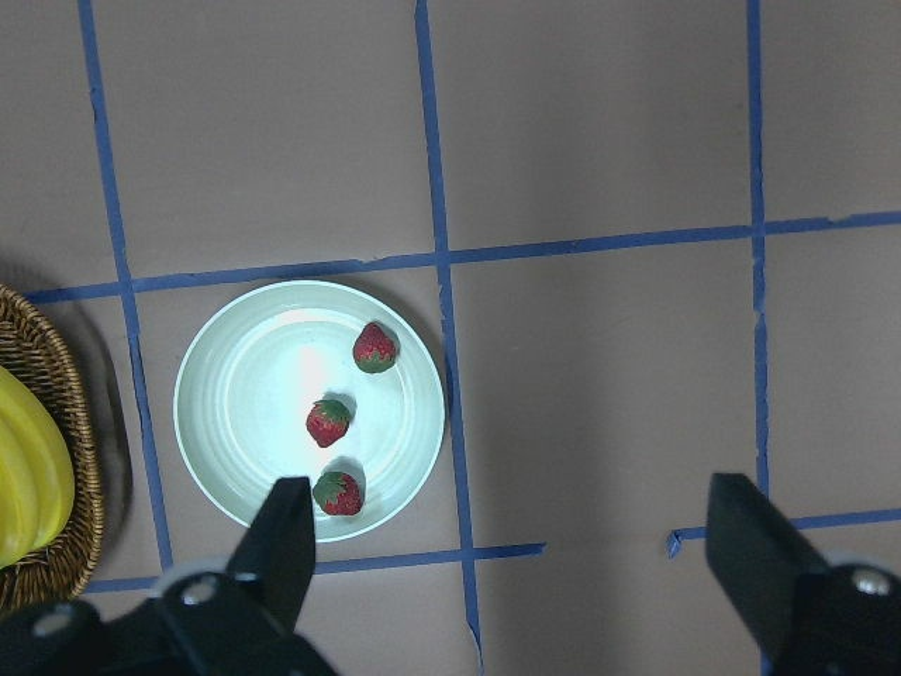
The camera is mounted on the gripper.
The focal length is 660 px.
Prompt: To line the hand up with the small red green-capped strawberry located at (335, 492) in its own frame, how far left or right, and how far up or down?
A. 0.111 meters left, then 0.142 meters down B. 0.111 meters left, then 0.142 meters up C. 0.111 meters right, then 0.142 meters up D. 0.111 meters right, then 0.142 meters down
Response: A. 0.111 meters left, then 0.142 meters down

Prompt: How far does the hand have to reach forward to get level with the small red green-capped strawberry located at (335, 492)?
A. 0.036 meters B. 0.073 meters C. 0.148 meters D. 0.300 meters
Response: D. 0.300 meters

